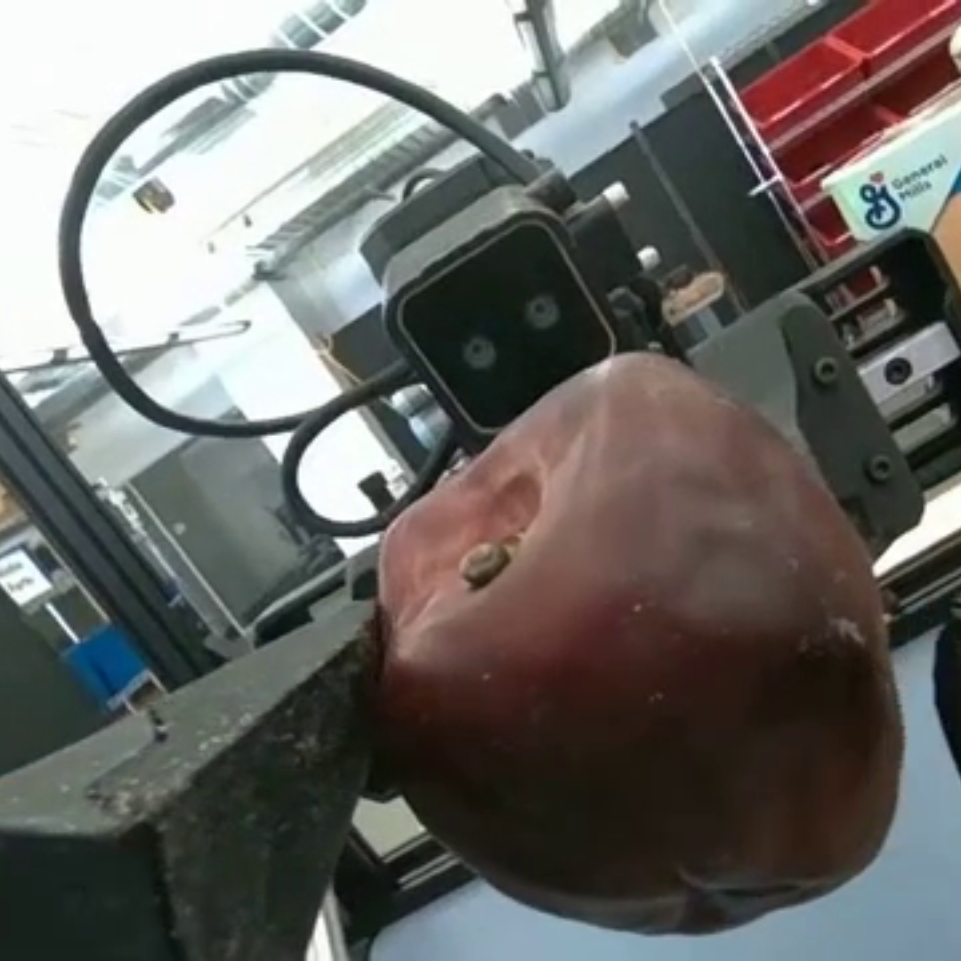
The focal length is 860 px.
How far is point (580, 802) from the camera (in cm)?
8.7
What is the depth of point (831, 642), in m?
0.086
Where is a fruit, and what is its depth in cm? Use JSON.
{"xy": [633, 628], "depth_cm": 8.4}
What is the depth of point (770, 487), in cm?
9.2
